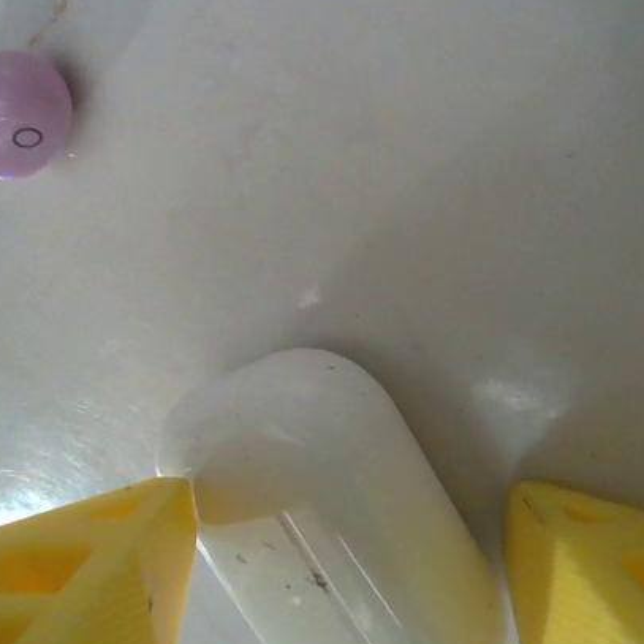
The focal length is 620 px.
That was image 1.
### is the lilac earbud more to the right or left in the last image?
left

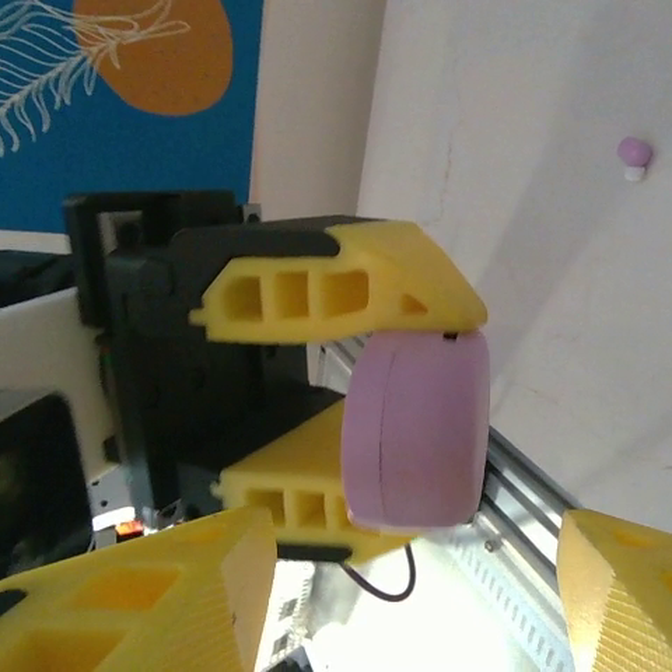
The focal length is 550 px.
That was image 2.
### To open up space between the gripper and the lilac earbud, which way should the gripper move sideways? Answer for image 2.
left

